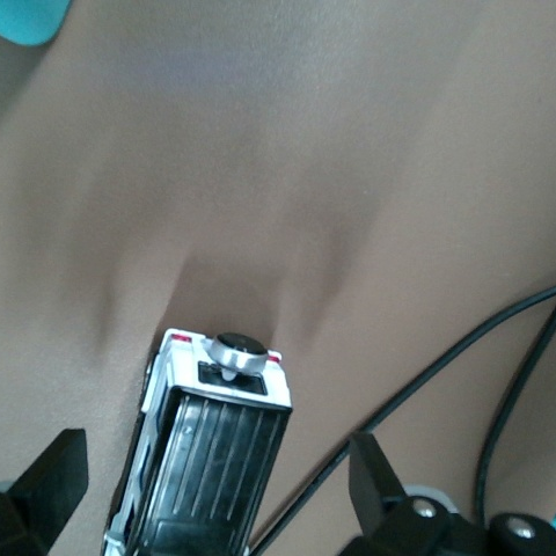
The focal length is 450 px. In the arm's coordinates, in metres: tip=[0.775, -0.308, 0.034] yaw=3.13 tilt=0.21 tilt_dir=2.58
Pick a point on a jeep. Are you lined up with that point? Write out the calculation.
Jeep: at (216, 440)
Going straight down, the gripper lands at: (222, 442)
Error right in the image ≈ -0.003 m
Error up in the image ≈ 0.005 m
Image right, in the arm's axes = (cos(yaw), sin(yaw)) = (cos(3.13), sin(3.13)) = (-1.000, 0.012)
Image up, in the arm's axes = (-sin(yaw), cos(yaw)) = (-0.012, -1.000)
Move = error right × image right + error up × image up = -0.003 × (-1.000, 0.012) + 0.005 × (-0.012, -1.000) = (0.003, -0.005) m
Goal = tip + move = (0.775, -0.308) + (0.003, -0.005) = (0.778, -0.313) m
Length of the move = √(0.003² + (-0.005)²) = 0.006 m
Lined up (within 0.02 m)? 0.006 < 0.02, so yes
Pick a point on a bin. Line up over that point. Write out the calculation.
Bin: at (7, 17)
Going straight down, the gripper lands at: (222, 442)
Error right in the image ≈ -0.061 m
Error up in the image ≈ 0.142 m
Image right, in the arm's axes = (cos(yaw), sin(yaw)) = (cos(3.13), sin(3.13)) = (-1.000, 0.012)
Image up, in the arm's axes = (-sin(yaw), cos(yaw)) = (-0.012, -1.000)
Move = error right × image right + error up × image up = -0.061 × (-1.000, 0.012) + 0.142 × (-0.012, -1.000) = (0.059, -0.143) m
Goal = tip + move = (0.775, -0.308) + (0.059, -0.143) = (0.834, -0.451) m
Length of the move = √(0.059² + (-0.143)²) = 0.155 m
Lined up to begin with (within 0.02 m)? 0.155 ≥ 0.02, so no
